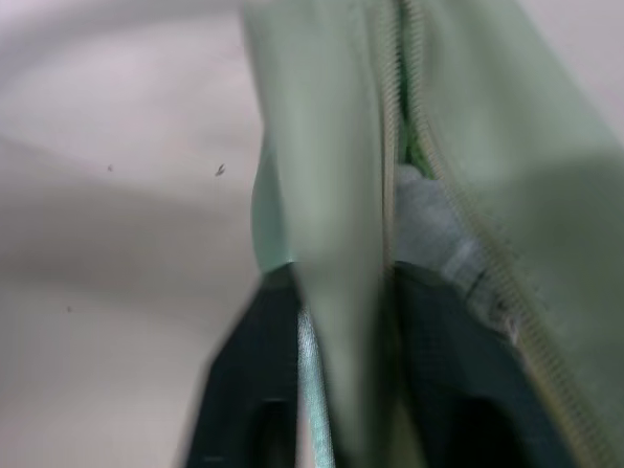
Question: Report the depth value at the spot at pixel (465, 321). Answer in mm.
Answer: 69

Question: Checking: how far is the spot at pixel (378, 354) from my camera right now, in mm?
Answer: 77

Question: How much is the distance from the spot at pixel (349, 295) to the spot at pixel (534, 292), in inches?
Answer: 1.6

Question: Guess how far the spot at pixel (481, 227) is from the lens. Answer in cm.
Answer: 9.4

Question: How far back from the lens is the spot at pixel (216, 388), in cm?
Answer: 6.5

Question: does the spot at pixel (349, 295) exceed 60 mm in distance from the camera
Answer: yep

